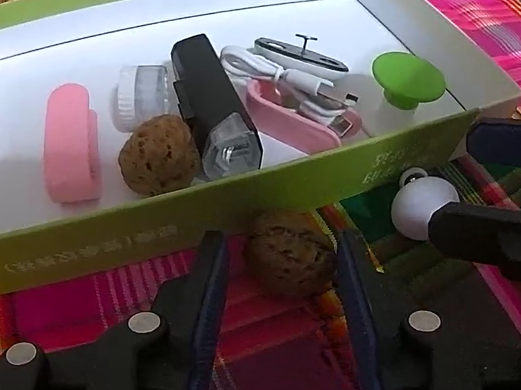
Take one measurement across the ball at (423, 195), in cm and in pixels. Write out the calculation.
Physical size ~ 2.4 cm
Opposite edges: (396, 229), (439, 177)
Size in pixels = sqrt((439 - 396)**2 + (229 - 177)**2) = 67 px
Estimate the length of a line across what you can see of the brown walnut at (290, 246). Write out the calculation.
Physical size ~ 2.7 cm
Opposite edges: (286, 296), (293, 211)
Size in pixels = sqrt((293 - 286)**2 + (296 - 211)**2) = 85 px
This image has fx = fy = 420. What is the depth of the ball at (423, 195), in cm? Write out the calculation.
Depth = focal length * physical size / size in pixels = 420 * 2.4 / 67 = 15.0 cm
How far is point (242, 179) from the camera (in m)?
0.120
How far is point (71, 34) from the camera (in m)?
0.209
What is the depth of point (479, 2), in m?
0.317
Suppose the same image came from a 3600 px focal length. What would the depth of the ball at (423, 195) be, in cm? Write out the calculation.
Depth = focal length * physical size / size in pixels = 3600 * 2.4 / 67 = 129.0 cm
